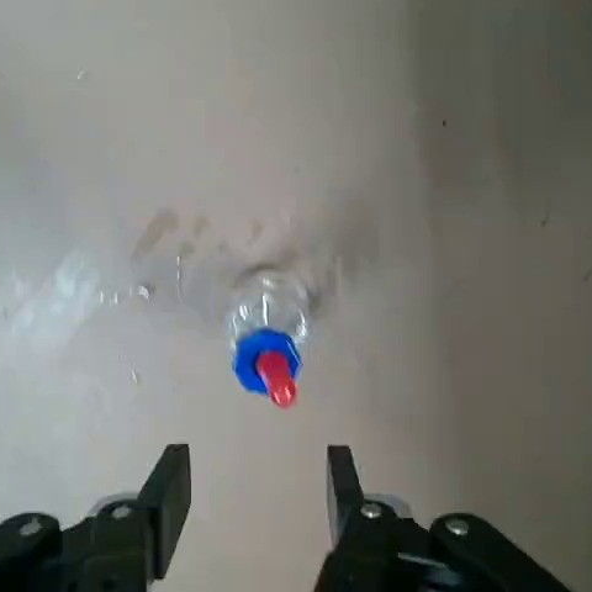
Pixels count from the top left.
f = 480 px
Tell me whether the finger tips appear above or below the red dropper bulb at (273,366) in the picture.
In the picture, the finger tips are below the red dropper bulb at (273,366).
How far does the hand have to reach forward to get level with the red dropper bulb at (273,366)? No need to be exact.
In the gripper's forward direction, the gap from the tips to the red dropper bulb at (273,366) measures 0.09 m.
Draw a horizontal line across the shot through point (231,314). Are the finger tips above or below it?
The finger tips appear below point (231,314) in the shot.
